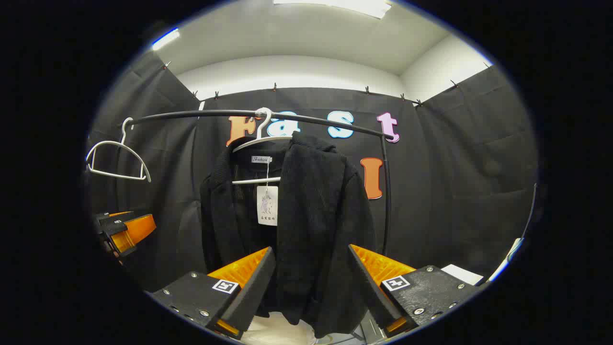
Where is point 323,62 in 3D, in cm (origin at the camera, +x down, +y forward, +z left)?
(-194.7, 169.4, -23.3)

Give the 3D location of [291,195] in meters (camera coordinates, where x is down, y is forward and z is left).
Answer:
(0.038, 0.261, 0.029)

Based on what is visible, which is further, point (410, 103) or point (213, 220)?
point (410, 103)

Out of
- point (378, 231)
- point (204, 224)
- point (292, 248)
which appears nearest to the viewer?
point (292, 248)

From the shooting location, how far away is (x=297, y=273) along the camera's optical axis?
236 mm

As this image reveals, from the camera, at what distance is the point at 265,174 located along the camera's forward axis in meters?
0.335

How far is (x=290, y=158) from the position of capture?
0.885 feet

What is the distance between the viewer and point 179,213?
74.9cm

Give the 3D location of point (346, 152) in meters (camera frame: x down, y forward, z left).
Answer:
(-0.185, 1.036, -0.265)

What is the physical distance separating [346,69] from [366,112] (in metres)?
1.449

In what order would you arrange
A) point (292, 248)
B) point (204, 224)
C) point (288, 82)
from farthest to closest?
point (288, 82)
point (204, 224)
point (292, 248)

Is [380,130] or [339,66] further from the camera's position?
[339,66]

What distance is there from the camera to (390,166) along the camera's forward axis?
1.005 meters

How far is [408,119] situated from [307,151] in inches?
51.61

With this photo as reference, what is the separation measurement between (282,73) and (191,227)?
2.082m

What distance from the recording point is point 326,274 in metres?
0.232

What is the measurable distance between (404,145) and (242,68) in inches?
79.67

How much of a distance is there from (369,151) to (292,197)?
936mm

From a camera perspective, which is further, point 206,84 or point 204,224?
point 206,84

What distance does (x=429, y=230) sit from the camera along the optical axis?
2.926ft

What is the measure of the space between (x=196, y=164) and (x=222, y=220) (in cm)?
96.9

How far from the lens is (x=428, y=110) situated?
3.182 ft

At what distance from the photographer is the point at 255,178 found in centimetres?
34.0
